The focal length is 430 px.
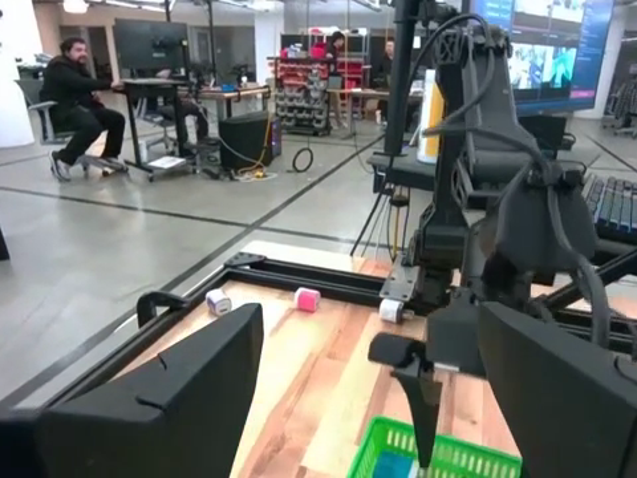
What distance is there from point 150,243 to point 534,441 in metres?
3.27

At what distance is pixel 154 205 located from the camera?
387.0 centimetres

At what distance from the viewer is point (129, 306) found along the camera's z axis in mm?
2339

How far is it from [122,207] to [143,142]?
1.68 metres

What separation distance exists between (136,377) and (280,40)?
5.74 meters

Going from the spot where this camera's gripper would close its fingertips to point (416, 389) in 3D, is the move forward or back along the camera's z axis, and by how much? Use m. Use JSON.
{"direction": "forward", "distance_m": 0.240}

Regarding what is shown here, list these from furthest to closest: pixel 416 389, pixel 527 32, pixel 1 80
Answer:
pixel 1 80, pixel 527 32, pixel 416 389

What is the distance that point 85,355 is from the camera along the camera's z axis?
1955 millimetres

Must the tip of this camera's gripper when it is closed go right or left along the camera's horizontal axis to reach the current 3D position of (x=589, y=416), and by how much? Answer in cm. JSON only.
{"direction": "right", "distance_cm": 2.9}

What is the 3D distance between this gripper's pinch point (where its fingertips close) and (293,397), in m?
0.45

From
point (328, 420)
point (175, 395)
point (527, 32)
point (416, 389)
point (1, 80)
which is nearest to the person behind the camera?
point (175, 395)

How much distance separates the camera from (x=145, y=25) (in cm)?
387.8

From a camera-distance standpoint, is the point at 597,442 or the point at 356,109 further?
the point at 356,109

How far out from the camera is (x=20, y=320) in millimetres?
2210

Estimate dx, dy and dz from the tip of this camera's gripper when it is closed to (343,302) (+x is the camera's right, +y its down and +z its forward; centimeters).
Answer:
(2.8, 8.7, 61.7)

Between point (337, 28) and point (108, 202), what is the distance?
128.71 inches

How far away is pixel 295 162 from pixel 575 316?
4679mm

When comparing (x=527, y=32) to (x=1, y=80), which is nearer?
(x=527, y=32)

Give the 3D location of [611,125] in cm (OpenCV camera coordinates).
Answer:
(382.0, -148.0, 544.0)

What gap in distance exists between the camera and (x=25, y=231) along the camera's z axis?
128.84 inches

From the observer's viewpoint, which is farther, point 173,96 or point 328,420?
point 173,96

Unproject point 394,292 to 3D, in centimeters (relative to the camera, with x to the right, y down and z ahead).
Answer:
(12.6, 8.9, 70.3)

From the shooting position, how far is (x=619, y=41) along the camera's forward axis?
16.698 ft

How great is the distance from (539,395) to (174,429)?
6.4cm

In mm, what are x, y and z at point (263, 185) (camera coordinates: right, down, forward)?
(-569, -559, 4520)

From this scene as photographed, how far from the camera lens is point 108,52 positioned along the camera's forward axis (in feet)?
18.29

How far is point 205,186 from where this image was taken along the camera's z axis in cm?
442.9
